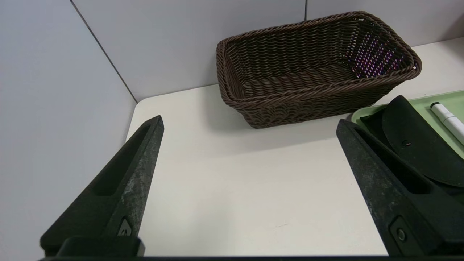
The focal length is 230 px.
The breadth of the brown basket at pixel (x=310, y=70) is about 18.8 centimetres.
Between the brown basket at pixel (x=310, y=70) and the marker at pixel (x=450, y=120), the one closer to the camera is the marker.
